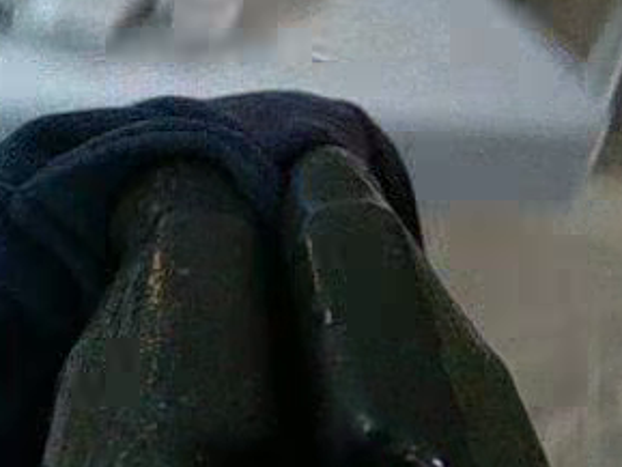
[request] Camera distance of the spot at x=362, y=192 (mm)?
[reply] 86 millimetres
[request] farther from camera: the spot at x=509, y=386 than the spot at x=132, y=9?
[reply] No
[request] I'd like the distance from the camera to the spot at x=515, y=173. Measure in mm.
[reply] 318 millimetres
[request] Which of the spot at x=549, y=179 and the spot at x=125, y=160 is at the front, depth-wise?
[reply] The spot at x=125, y=160
